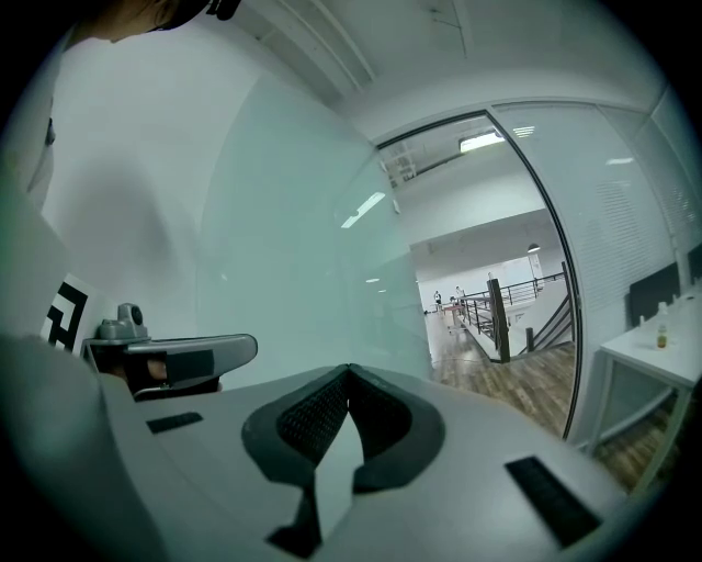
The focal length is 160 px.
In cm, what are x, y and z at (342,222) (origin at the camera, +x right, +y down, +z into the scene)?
(-3.1, -23.3, 61.0)

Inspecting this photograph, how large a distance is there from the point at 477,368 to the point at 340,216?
3.173 m

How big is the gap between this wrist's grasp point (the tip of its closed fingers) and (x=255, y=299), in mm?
302

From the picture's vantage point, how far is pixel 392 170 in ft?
7.391

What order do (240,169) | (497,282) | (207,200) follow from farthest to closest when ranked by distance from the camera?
(497,282)
(240,169)
(207,200)

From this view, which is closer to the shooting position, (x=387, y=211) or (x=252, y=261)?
(x=252, y=261)

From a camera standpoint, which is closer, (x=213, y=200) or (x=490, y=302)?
(x=213, y=200)

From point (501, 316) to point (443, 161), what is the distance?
8.304 feet

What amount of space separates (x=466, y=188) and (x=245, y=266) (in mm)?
3036

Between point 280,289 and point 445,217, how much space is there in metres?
2.722

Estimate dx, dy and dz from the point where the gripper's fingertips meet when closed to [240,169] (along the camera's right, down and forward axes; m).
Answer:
(-0.294, -0.365, 0.246)

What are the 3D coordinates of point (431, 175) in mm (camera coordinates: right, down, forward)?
(1355, -1818, 2333)

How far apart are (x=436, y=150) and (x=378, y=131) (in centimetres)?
160.7

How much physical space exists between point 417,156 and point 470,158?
94.7cm

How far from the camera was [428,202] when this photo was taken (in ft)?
7.888

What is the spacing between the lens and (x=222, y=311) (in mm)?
277

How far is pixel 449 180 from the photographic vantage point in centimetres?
219.5

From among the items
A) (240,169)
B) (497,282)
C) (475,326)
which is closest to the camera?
(240,169)

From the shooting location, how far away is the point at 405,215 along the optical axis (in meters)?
2.622

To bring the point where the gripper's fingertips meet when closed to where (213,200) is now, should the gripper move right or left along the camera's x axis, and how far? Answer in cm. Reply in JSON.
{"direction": "left", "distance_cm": 31.2}

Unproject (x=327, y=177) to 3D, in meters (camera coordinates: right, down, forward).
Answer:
(-0.096, -0.437, 0.611)

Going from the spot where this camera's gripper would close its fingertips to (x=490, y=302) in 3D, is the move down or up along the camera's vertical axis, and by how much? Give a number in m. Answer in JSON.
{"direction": "down", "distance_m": 0.226}

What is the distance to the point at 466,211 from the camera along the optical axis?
82.82 inches

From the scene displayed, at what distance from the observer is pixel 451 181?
2176mm

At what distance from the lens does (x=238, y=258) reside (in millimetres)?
322

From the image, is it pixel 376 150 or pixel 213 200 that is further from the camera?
pixel 376 150

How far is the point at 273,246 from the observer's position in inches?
15.45
